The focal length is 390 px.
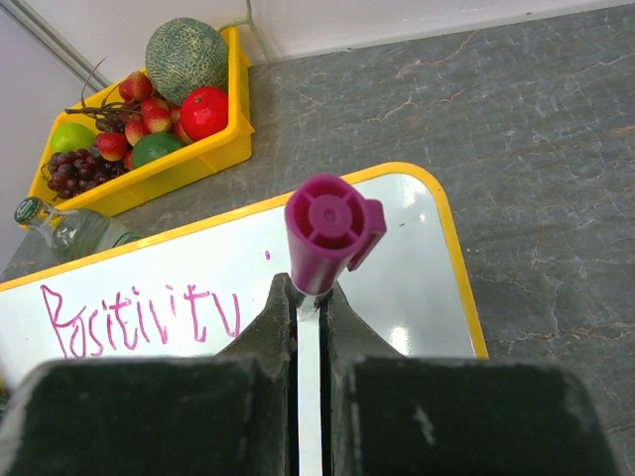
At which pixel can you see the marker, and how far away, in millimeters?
(332, 231), 59 millimeters

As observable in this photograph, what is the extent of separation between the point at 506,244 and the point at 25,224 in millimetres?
422

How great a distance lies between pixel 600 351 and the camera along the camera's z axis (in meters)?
0.27

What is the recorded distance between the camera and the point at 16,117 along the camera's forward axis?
0.69 m

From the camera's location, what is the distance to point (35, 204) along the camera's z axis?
338 millimetres

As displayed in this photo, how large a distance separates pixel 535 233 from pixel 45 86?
0.86m

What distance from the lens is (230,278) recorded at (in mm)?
222

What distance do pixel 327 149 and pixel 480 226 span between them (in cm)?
20.2

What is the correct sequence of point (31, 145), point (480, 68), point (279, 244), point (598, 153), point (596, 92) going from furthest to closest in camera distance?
point (31, 145) > point (480, 68) > point (596, 92) > point (598, 153) > point (279, 244)

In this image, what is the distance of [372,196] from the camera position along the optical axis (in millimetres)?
191

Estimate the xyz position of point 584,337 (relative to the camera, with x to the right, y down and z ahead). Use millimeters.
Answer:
(195, 72, 278)

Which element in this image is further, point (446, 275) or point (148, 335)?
point (148, 335)

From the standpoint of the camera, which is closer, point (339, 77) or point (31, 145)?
point (339, 77)

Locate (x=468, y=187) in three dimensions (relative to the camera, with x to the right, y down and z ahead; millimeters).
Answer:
(146, -48, 369)

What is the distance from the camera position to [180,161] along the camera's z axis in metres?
0.48

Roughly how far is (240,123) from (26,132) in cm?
50.3

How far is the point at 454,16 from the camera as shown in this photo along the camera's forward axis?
48.4 cm

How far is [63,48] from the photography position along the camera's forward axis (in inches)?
28.82
